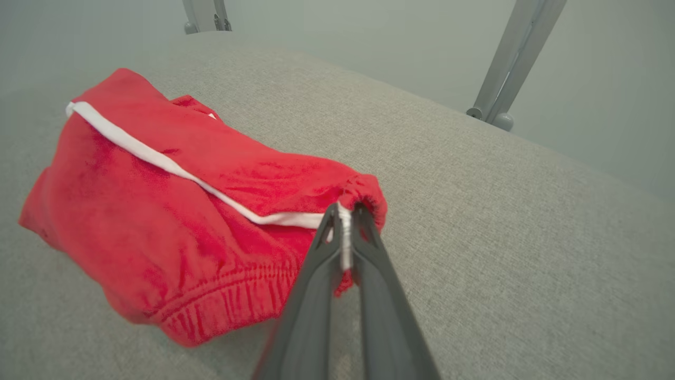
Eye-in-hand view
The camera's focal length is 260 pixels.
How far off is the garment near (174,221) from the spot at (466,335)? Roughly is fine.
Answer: 169 mm
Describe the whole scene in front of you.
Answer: A crumpled red garment with white piping and elasticated edges lies on a grey, fabric-like surface. Your dark gripper fingers reach in from the bottom and meet the end of the garment. Behind the surface are a pale wall or panel and some grey metal supports.
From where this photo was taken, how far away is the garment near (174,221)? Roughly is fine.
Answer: 132 mm
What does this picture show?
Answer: It shows your gripper at the edge of a red garment with white trim lying on a grey surface.
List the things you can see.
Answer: Red garment, gripper fingers, grey surface, metal supports, pale background
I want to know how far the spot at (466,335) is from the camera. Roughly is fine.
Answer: 143 mm
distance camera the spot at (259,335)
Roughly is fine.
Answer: 143 mm
